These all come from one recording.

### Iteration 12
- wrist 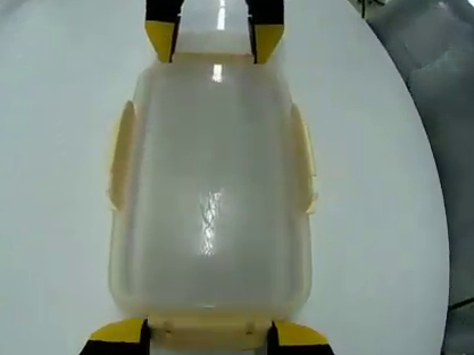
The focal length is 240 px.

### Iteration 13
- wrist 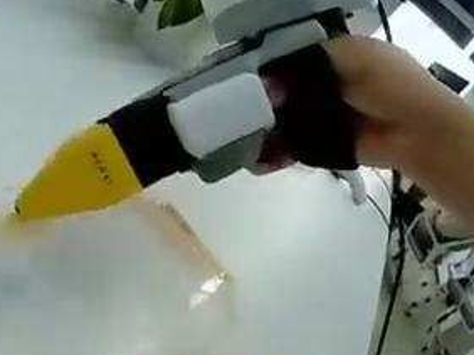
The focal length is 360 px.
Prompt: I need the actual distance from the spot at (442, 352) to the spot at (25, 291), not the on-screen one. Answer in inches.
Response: roughly 121.6 in

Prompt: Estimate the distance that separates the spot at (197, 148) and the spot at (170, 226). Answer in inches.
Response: roughly 8.4 in

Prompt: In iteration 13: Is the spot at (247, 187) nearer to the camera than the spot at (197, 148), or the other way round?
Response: the spot at (197, 148)

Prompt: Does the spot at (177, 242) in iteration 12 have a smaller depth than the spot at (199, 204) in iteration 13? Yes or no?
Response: yes

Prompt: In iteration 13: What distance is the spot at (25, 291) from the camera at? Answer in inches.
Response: roughly 7.0 in

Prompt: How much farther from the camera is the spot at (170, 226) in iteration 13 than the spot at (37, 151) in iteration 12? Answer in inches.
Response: 6.8 in

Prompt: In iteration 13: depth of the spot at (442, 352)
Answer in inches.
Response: roughly 90.1 in

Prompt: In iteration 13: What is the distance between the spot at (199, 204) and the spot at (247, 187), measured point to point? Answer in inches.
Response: roughly 4.6 in

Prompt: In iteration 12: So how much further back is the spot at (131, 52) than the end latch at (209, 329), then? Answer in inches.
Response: roughly 3.4 in

